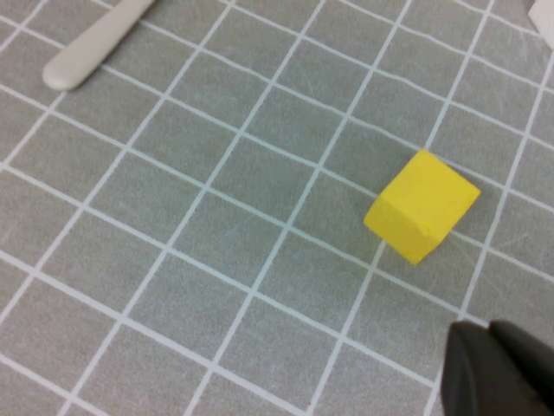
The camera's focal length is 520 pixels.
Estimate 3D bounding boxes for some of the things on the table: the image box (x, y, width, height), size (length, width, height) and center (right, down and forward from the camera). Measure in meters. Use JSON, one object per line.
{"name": "yellow cube", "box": [364, 150, 116, 114], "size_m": [0.037, 0.035, 0.036], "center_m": [0.070, 0.002, 0.261]}

